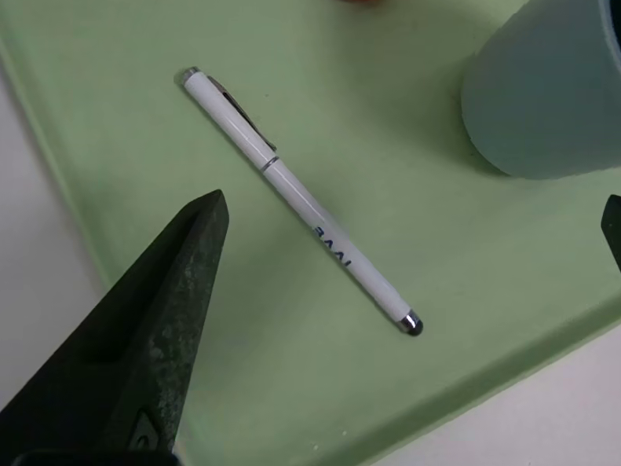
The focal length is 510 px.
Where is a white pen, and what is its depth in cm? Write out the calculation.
Position in the image: (300, 197)
Endpoints: (187, 70), (421, 332)
Apparent size = √((421 - 187)² + (332 - 70)²) = 351 px
Actual size ≈ 14.0 cm
Distance from the camera = focal length × actual size / apparent size = 510 × 14.0 / 351 = 20.3 cm
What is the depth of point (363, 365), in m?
0.210
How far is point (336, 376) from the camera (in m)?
0.207
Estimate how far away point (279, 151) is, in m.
0.207
